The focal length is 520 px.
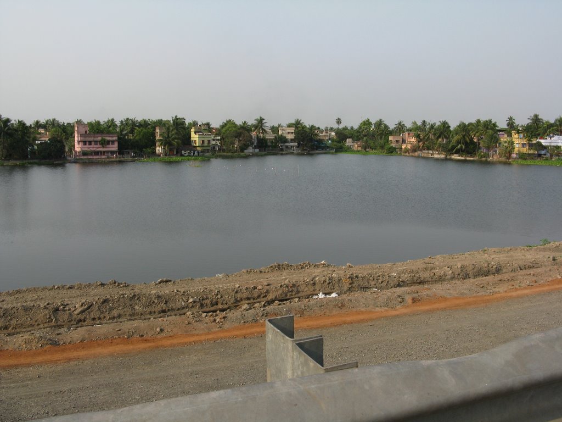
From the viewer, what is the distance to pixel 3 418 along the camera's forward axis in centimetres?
601

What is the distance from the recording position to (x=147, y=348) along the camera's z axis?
8562 millimetres

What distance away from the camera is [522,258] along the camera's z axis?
51.8 ft

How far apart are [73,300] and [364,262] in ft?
36.3

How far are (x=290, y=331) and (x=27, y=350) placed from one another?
5.62 m

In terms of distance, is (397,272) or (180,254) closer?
(397,272)

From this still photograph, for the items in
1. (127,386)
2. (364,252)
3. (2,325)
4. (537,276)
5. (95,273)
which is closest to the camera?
(127,386)

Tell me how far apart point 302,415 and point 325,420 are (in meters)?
0.12

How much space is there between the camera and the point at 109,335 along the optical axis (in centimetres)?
909

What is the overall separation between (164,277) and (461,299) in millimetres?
9722

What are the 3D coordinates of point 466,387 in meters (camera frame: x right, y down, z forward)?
(1.05, 1.00, 2.94)

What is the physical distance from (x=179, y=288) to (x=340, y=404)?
34.7 feet

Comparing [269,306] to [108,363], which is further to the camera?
[269,306]

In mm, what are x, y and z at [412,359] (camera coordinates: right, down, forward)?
(1981, 2229, 7812)

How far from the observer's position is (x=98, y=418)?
254 cm

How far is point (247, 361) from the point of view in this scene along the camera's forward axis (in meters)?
7.81

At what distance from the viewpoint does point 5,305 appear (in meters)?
11.4

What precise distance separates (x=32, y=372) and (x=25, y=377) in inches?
6.8

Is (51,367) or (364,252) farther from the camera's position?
(364,252)

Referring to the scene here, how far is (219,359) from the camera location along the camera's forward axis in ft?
26.1

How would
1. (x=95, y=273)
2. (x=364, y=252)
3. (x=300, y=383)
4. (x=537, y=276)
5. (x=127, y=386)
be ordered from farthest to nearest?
(x=364, y=252) > (x=95, y=273) > (x=537, y=276) > (x=127, y=386) > (x=300, y=383)

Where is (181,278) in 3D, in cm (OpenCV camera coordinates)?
(-323, 219, 1691)

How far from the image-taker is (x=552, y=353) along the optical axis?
326 centimetres
